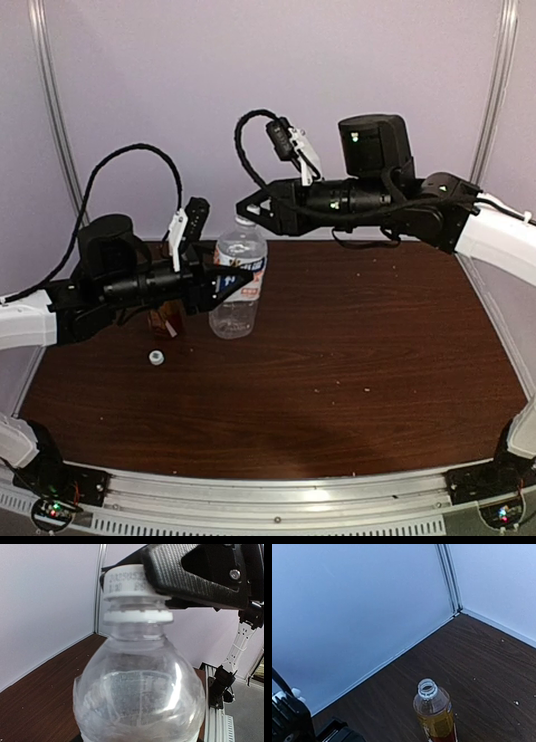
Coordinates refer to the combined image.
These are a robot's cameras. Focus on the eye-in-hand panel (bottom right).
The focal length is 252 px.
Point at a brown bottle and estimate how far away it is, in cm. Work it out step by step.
Pixel: (435, 721)
Endpoints: (418, 719), (452, 710)
Apparent size = √((452 - 418)² + (719 - 710)²) = 35 px
Real size ≈ 6.0 cm
Depth = focal length · real size / apparent size = 252 · 6.0 / 35 = 43.2 cm
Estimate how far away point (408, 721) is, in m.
0.573
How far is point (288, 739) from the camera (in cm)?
13.0
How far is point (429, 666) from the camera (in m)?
0.677
